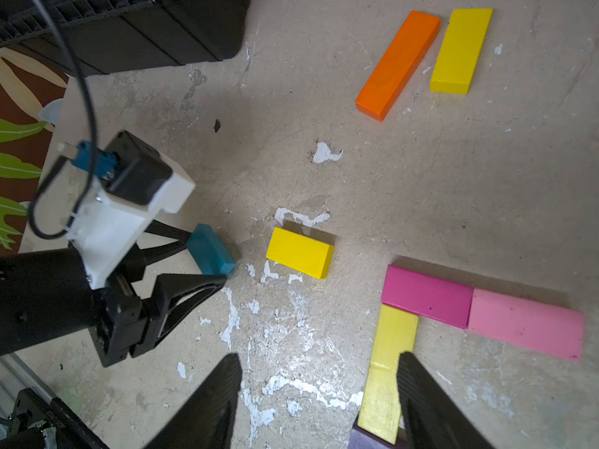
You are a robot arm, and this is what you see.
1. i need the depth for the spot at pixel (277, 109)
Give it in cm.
28.6 cm
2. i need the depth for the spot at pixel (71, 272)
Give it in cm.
18.1 cm
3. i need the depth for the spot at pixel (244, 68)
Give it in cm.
31.6 cm
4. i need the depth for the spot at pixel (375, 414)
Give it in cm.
18.9 cm
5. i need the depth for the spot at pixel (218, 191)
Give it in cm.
30.7 cm
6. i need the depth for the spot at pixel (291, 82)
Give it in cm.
28.3 cm
